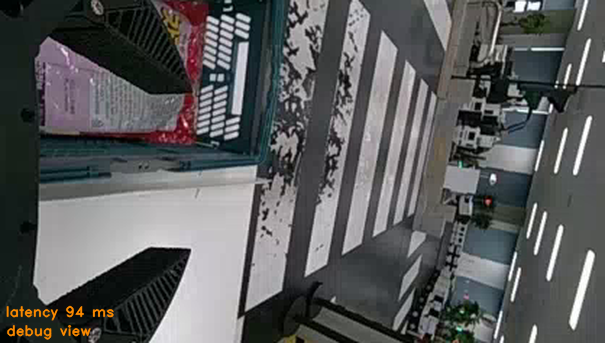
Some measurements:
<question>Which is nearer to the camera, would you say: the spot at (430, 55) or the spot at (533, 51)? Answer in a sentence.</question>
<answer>In the depth comparison of the spot at (430, 55) and the spot at (533, 51), the closer one is the spot at (430, 55).</answer>
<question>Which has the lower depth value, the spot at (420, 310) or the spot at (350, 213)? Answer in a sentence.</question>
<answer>Comparing how far the spot at (420, 310) and the spot at (350, 213) are from the camera, the nearer is the spot at (350, 213).</answer>
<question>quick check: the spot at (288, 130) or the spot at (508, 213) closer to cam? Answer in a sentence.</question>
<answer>In the comparison between the spot at (288, 130) and the spot at (508, 213), the closer to the camera is the spot at (288, 130).</answer>
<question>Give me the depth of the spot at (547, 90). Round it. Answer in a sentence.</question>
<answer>The camera is separated from the spot at (547, 90) by 5.0m.</answer>
